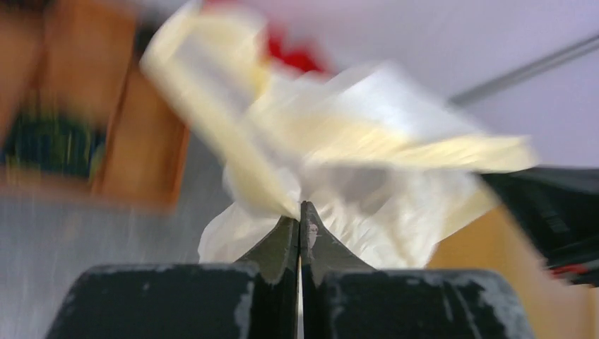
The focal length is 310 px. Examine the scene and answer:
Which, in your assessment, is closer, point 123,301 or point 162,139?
point 123,301

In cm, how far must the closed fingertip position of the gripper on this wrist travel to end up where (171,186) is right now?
30.8

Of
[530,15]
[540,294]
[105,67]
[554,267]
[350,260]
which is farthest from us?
[530,15]

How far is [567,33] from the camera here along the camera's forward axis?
2.157 ft

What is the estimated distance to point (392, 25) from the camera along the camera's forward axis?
0.610 meters

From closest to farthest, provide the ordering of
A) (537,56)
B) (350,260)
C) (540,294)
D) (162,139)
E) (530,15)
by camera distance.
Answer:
(350,260) → (162,139) → (540,294) → (530,15) → (537,56)

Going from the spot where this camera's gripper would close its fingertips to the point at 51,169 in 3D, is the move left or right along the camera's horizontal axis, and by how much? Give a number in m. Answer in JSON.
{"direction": "left", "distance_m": 0.263}

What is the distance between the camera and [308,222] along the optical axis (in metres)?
0.112

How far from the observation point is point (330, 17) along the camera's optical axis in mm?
582

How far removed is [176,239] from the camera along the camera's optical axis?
0.417m

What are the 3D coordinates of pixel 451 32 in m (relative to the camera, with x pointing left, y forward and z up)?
(-0.308, 0.637, 0.291)

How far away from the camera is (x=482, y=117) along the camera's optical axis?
84.3 cm

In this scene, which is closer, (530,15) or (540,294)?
(540,294)

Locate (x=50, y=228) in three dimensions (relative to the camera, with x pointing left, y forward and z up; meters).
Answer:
(0.287, 0.341, -0.065)

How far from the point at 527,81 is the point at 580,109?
0.139 meters

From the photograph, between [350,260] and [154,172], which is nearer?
[350,260]

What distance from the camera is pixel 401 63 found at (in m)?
0.724

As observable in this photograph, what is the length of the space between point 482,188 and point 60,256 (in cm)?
43.8

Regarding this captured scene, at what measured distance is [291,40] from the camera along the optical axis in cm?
63.0

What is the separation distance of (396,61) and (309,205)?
0.677m

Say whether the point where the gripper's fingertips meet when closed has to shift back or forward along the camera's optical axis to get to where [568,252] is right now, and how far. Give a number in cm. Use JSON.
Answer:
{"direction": "forward", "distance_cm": 6.3}

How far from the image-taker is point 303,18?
579 mm

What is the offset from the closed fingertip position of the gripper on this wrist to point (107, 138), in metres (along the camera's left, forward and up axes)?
(0.230, 0.207, 0.057)

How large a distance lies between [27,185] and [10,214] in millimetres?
57

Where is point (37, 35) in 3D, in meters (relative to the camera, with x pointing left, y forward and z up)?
(0.305, 0.346, 0.154)

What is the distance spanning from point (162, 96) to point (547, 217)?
1.567 ft

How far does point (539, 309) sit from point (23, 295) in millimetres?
678
